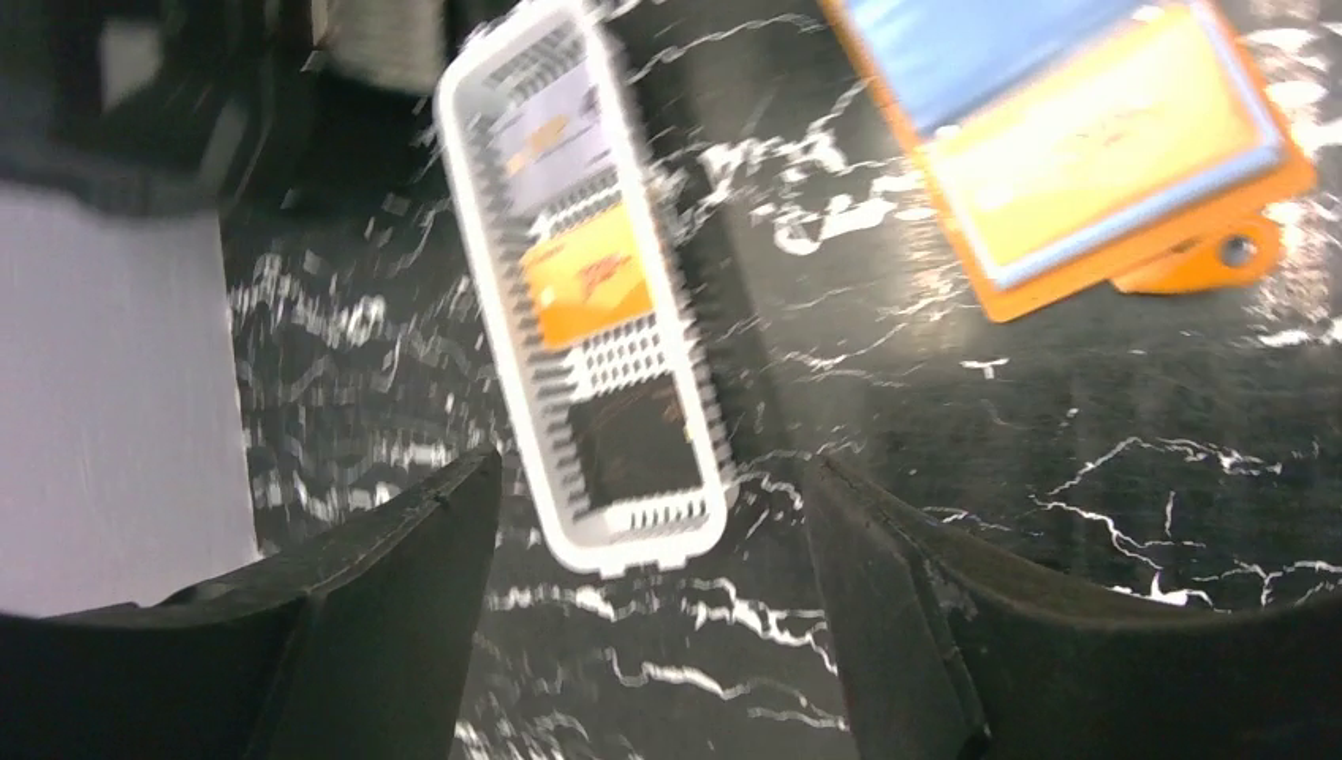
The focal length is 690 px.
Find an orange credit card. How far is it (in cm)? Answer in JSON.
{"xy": [584, 268], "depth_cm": 35.6}
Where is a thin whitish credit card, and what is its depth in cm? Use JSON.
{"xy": [551, 143], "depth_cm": 36.2}
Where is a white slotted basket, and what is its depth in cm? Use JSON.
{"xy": [659, 529], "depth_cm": 33.6}
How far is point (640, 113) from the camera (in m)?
0.35
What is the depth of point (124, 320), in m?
0.51
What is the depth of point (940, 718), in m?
0.08
